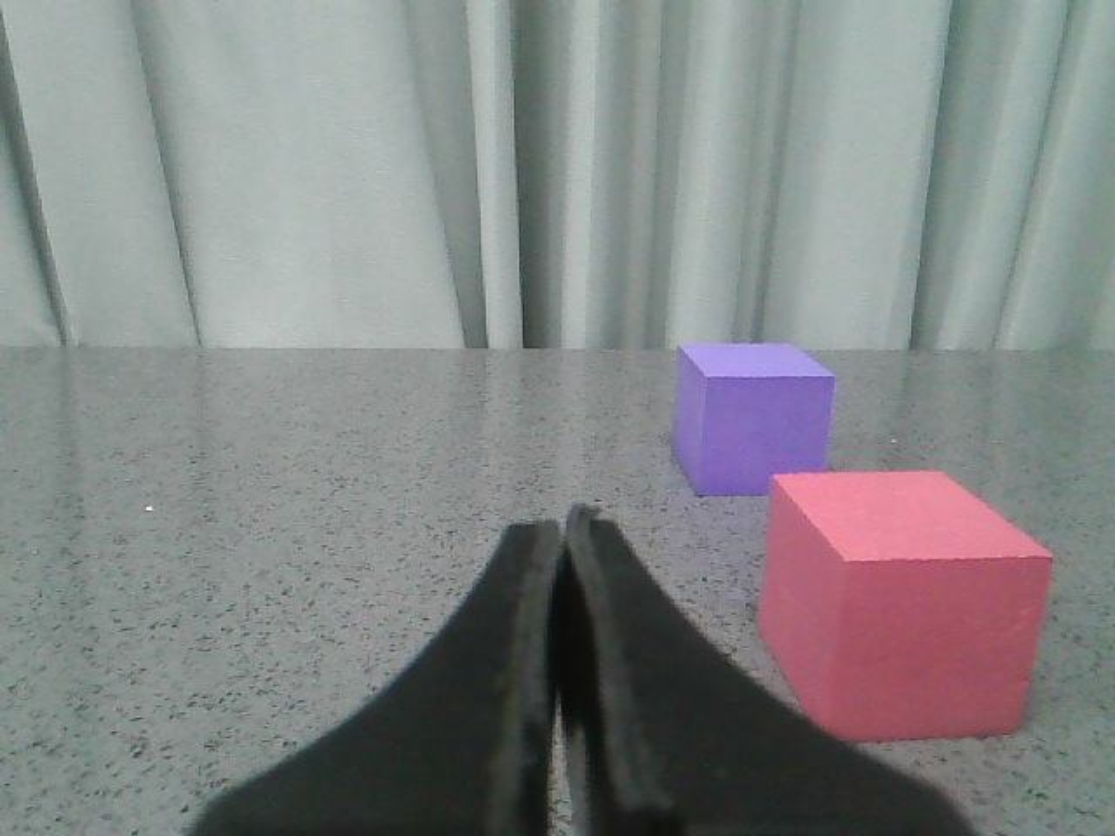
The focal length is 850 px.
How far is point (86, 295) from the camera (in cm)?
62.5
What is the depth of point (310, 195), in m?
0.62
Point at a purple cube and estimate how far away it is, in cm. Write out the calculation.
Pixel: (753, 408)
Edge pixels: (675, 418), (830, 418)
Size in pixels = 830 - 675 = 155 px
Physical size ≈ 7.8 cm
Depth = focal length * physical size / size in pixels = 850 * 7.8 / 155 = 42.8 cm
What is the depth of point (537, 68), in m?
0.63
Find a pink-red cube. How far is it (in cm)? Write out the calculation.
Pixel: (903, 596)
Edge pixels: (760, 605), (1044, 605)
Size in pixels = 1044 - 760 = 284 px
Physical size ≈ 8.6 cm
Depth = focal length * physical size / size in pixels = 850 * 8.6 / 284 = 25.7 cm
